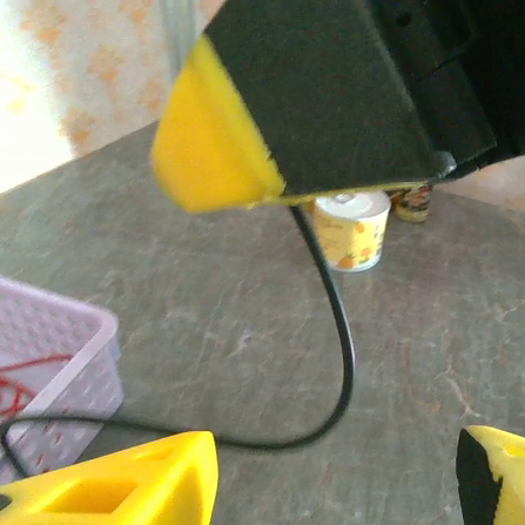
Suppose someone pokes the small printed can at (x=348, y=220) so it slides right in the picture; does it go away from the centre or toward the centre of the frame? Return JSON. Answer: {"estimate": "away from the centre"}
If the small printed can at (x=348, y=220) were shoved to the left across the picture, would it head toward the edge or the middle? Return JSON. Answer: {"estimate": "the middle"}
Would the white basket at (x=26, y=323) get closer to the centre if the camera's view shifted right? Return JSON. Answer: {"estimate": "no"}
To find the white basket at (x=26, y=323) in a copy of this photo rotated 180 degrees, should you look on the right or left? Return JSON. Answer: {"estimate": "right"}
